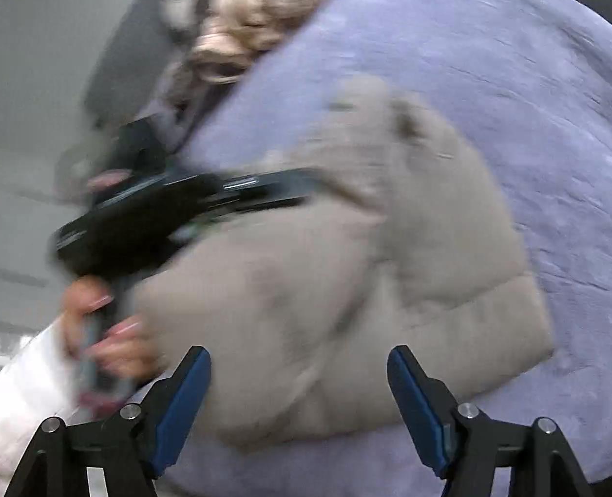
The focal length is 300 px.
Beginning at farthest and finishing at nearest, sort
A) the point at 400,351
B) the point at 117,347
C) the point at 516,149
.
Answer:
1. the point at 516,149
2. the point at 117,347
3. the point at 400,351

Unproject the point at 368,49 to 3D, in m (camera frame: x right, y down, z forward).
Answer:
(0.089, -0.282, 0.351)

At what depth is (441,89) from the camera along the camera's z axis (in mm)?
260

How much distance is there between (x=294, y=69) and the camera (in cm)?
47.6

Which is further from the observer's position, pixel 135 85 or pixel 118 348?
pixel 135 85

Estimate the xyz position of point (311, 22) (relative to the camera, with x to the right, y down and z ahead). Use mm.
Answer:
(15, -474, 498)

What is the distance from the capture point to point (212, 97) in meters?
0.736

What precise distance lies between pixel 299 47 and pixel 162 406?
0.603 metres

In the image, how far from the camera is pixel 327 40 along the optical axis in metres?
0.429

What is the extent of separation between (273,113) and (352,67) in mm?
172

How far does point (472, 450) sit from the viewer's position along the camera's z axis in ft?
0.175

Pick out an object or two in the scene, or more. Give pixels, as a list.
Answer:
- folded beige puffer jacket (355, 292)

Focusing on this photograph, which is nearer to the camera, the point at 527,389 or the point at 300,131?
the point at 527,389

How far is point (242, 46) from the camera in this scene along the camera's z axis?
59.5cm

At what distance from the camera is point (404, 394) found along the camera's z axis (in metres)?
0.090

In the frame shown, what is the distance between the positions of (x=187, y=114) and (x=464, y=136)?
2.423 feet

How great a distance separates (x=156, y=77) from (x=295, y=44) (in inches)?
55.14

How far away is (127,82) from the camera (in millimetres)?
1379
